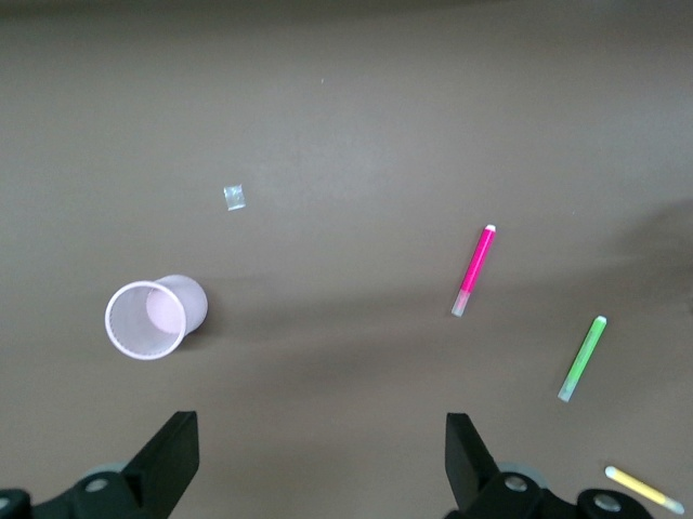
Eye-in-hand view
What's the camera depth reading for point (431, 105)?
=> The camera is 0.554 metres from point (431, 105).
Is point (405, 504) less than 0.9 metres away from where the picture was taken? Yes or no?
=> Yes.
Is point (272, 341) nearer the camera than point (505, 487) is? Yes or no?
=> No.
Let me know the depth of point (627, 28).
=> That's 0.557 metres.
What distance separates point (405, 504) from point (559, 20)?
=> Close to 0.707 metres.
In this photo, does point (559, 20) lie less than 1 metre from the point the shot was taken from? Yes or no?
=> Yes.
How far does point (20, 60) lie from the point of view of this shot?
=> I'd estimate 0.522 metres.
